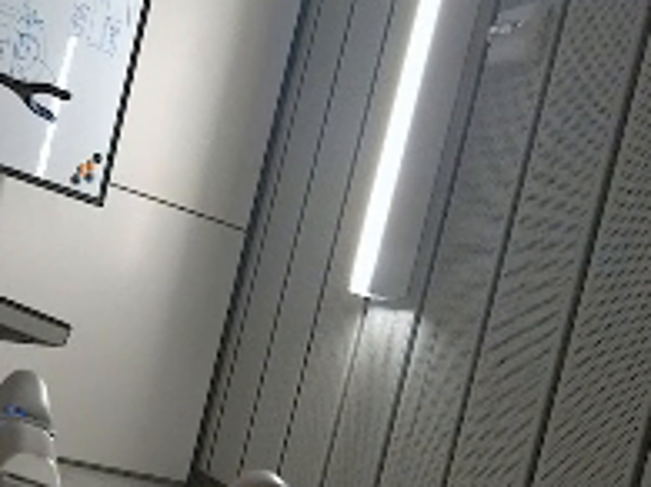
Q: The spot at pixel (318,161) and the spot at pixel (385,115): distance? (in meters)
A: About 0.274 m apart.
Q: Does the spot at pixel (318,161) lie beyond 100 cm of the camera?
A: Yes.
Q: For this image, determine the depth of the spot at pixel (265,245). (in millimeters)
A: I'd estimate 2677 mm.
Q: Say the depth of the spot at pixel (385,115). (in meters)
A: Depth: 2.397 m.
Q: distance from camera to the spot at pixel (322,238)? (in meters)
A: The spot at pixel (322,238) sits about 2.456 m away.
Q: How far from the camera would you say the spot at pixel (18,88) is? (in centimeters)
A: The spot at pixel (18,88) sits about 199.2 cm away.
